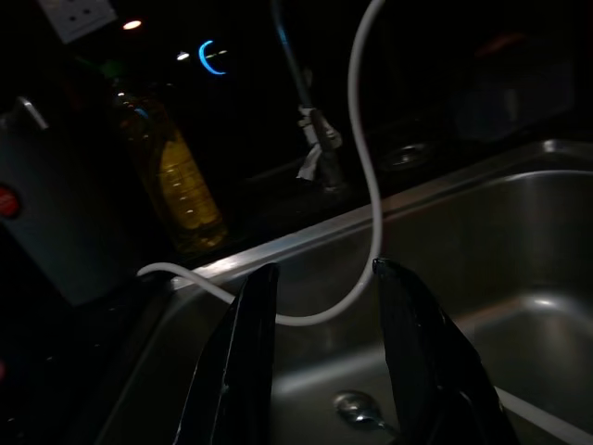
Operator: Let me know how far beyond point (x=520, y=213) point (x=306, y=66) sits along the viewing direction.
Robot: 2.8 in.
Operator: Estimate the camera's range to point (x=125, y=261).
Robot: 19.2 in.
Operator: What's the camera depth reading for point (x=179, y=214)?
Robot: 20.0 in.
